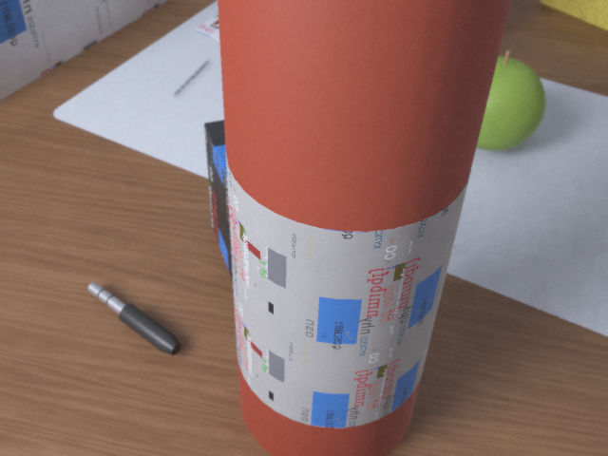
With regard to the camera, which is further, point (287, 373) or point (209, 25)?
point (209, 25)

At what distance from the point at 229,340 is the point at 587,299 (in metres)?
0.208

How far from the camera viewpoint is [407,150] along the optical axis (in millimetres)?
206

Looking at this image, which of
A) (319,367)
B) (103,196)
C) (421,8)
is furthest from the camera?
(103,196)

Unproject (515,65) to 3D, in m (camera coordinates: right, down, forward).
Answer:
(0.144, -0.111, 0.487)

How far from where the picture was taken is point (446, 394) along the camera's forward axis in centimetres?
36.5

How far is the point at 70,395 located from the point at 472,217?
0.876 feet

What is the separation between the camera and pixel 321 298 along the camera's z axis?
24.9 cm

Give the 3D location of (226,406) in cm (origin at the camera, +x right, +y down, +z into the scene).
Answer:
(-3.9, 8.9, 35.6)

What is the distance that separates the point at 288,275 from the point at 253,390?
9.0 centimetres

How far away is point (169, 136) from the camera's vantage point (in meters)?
0.520

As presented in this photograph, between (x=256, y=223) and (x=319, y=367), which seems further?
(x=319, y=367)

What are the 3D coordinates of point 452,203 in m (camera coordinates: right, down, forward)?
(0.050, -0.008, 0.238)

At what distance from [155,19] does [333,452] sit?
0.466 meters

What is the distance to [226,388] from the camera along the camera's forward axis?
364mm

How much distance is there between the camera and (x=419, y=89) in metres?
0.192

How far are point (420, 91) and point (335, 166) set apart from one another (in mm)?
33

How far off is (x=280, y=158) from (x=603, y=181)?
1.164 feet

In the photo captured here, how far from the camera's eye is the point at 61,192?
1.546 feet

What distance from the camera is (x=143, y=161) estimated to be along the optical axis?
0.498 m

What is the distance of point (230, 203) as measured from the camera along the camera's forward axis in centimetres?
25.9

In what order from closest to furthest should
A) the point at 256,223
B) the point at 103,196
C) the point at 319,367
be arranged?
the point at 256,223 < the point at 319,367 < the point at 103,196
